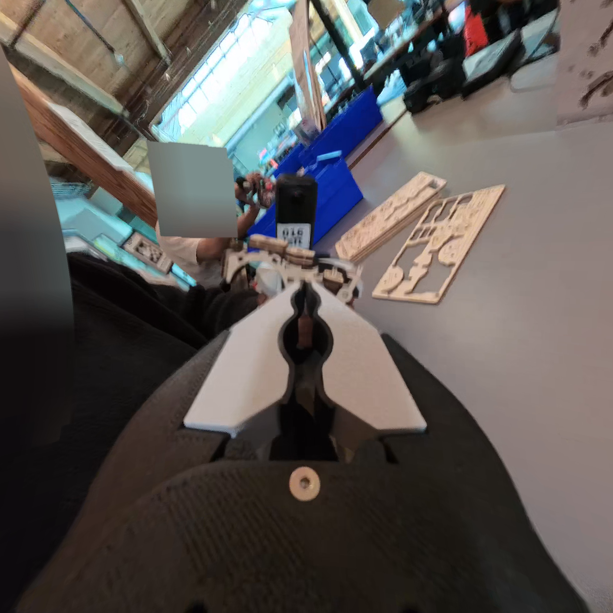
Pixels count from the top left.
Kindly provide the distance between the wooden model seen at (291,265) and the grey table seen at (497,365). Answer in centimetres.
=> 15.9 cm
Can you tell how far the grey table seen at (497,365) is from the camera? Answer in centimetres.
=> 18.1 cm
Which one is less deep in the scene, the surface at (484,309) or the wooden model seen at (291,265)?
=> the wooden model seen at (291,265)
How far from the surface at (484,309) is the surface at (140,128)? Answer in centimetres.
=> 674.9 cm
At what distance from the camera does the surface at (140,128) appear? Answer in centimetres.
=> 496.3 cm
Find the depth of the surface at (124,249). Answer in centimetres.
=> 154.1 cm
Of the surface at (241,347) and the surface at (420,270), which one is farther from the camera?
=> the surface at (420,270)
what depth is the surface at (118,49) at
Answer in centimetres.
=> 389.3 cm
